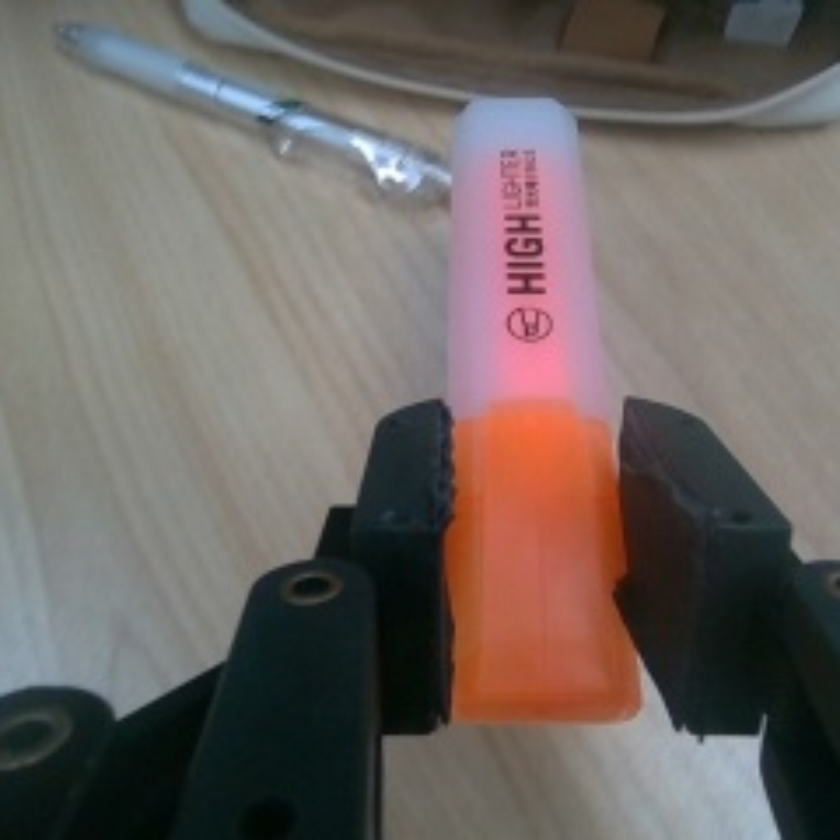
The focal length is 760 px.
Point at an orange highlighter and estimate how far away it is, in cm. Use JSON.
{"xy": [544, 652], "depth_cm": 7.6}
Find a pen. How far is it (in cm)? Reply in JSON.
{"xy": [404, 169], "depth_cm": 20.0}
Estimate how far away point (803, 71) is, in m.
0.203
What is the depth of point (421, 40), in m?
0.220
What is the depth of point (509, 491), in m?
0.085
